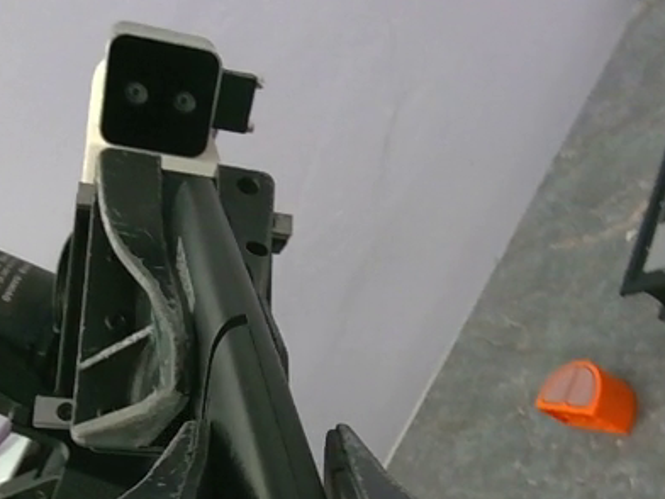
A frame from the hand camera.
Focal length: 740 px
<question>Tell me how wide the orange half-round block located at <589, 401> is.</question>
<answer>Somewhere near 0.041 meters.</answer>
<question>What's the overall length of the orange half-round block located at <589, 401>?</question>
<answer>That's around 0.063 meters.</answer>
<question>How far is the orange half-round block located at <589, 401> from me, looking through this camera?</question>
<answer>Close to 0.477 meters.</answer>
